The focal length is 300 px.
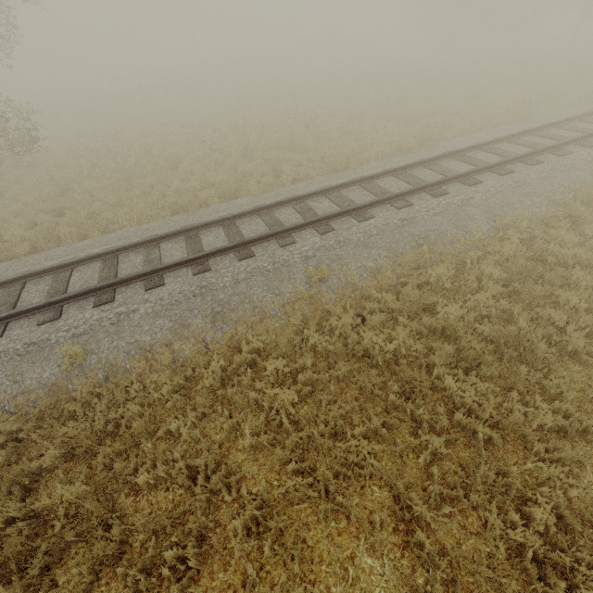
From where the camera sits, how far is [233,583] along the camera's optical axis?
349 centimetres

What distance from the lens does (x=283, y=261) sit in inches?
277

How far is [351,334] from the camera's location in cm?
559

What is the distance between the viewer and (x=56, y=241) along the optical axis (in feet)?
32.1

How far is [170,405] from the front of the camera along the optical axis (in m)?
5.12

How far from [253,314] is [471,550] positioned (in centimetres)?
472

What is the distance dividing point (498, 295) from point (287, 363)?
4435 millimetres

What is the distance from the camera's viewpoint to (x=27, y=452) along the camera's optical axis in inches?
193

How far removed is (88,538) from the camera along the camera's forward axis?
3586 mm

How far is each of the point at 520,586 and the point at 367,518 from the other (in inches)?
65.3

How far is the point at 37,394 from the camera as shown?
523 centimetres

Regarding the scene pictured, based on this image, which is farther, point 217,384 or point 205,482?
point 217,384

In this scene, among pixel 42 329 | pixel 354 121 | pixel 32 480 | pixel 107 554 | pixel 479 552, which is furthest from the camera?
pixel 354 121

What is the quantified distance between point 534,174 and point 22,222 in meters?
17.3

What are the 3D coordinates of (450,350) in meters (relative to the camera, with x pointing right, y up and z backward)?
(2.52, -0.88, -4.84)

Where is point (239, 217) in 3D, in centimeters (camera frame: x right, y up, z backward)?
(-164, 228, -852)

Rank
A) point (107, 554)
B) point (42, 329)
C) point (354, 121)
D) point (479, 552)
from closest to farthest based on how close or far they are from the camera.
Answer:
point (479, 552)
point (107, 554)
point (42, 329)
point (354, 121)

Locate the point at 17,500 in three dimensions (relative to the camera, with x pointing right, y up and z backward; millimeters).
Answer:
(-4093, -2993, -4344)

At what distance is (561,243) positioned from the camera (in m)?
6.82

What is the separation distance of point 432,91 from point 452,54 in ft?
53.5

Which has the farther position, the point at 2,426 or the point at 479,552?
the point at 2,426
